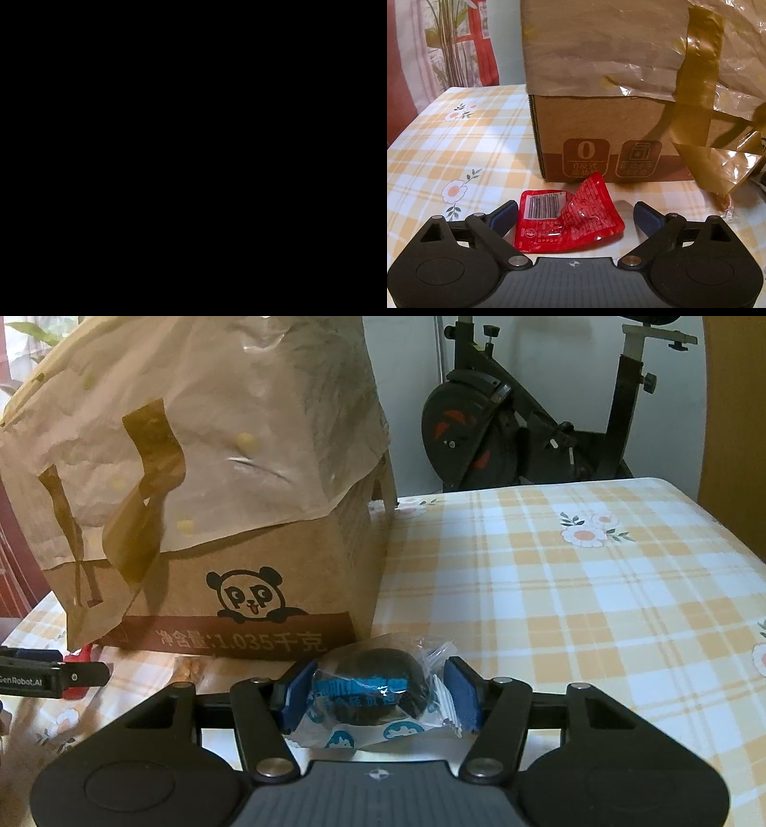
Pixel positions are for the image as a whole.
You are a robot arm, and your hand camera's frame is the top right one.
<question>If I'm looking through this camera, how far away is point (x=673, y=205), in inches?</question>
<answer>6.3 in</answer>
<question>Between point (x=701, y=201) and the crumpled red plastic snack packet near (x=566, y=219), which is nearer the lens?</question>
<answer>The crumpled red plastic snack packet near (x=566, y=219)</answer>
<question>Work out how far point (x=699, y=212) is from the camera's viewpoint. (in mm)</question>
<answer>151 mm</answer>
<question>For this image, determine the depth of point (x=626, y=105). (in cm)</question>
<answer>12.2 cm</answer>
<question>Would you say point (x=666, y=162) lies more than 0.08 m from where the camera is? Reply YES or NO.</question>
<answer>YES</answer>
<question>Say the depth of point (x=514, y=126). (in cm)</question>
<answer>25.0 cm</answer>
